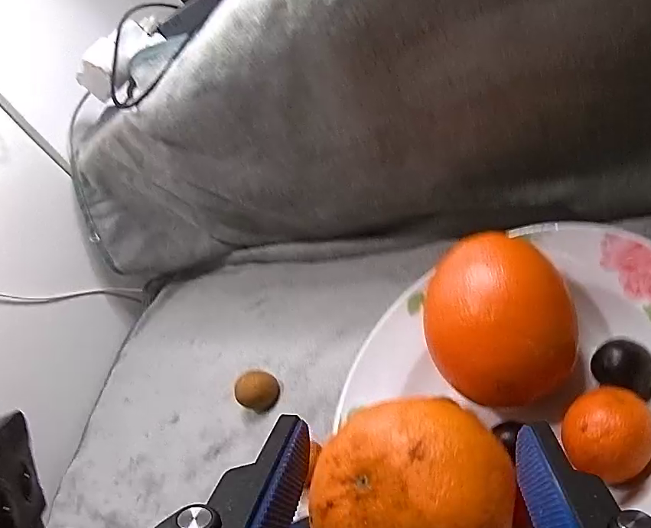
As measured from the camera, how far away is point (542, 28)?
166mm

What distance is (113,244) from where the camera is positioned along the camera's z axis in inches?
19.99

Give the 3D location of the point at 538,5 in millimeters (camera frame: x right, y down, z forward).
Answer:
(82, -110, 160)

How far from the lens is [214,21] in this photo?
0.272 metres

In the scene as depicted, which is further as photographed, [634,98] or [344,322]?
[344,322]

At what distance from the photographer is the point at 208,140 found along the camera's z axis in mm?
322

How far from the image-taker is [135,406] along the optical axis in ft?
1.454

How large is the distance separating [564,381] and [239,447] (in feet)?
0.716

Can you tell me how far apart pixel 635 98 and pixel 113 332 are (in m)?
0.590

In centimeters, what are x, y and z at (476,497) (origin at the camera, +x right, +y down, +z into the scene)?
(4.1, 6.6, 11.7)

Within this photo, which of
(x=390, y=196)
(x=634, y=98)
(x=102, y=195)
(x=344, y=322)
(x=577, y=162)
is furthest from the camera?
(x=102, y=195)

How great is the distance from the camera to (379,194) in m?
0.293

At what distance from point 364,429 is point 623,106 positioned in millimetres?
179

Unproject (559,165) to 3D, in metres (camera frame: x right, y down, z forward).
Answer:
(0.120, -0.054, 0.221)

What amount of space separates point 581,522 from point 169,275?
0.553m

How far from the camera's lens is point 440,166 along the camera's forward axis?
252mm

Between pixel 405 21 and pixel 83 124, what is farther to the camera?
pixel 83 124

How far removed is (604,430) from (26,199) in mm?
602

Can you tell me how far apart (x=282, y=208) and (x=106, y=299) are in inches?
12.99

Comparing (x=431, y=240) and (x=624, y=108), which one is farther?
(x=431, y=240)

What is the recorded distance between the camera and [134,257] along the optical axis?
1.677 feet

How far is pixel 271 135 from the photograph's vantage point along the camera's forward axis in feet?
0.951

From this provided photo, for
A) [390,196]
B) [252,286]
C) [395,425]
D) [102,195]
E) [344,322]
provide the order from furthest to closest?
[102,195], [252,286], [344,322], [390,196], [395,425]
